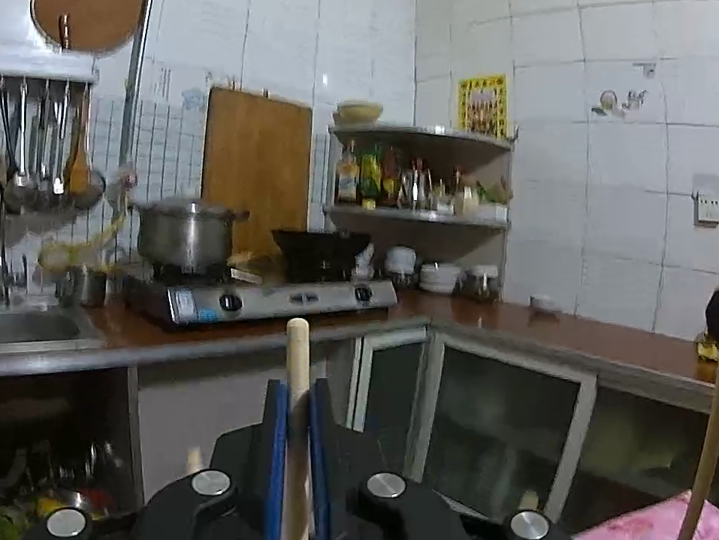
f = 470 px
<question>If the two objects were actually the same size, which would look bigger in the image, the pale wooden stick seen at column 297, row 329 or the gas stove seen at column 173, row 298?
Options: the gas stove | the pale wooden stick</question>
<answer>the pale wooden stick</answer>
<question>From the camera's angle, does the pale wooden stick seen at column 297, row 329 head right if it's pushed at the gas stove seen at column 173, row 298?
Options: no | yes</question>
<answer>no</answer>
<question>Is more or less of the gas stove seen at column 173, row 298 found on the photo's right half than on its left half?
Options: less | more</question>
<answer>less</answer>
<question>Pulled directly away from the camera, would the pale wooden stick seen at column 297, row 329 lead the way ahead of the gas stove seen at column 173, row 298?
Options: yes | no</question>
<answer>no</answer>
